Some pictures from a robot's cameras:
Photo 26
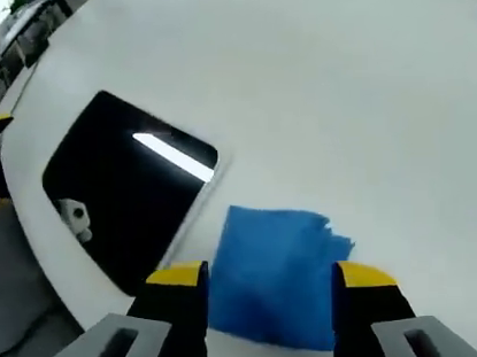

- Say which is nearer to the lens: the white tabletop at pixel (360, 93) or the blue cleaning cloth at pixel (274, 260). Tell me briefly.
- The blue cleaning cloth is in front.
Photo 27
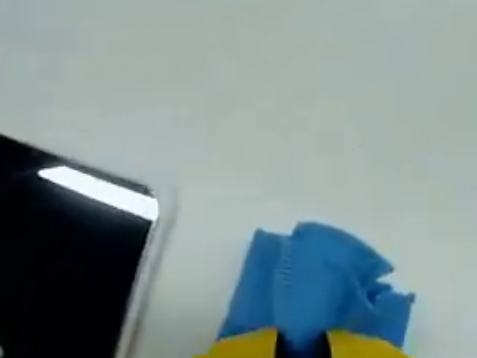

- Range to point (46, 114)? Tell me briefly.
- 23.7 centimetres or so.
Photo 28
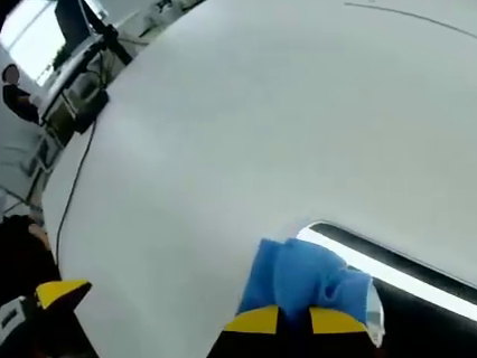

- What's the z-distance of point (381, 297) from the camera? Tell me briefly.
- Depth: 10.3 centimetres.
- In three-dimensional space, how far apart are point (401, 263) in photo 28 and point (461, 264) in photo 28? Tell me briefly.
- Roughly 4.7 centimetres.
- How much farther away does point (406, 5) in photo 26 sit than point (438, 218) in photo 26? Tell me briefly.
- 9.6 centimetres farther.
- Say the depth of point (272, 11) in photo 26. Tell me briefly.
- Maybe 28.1 centimetres.
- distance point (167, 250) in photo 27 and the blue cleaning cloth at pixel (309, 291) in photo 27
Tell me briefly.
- approx 9.7 centimetres
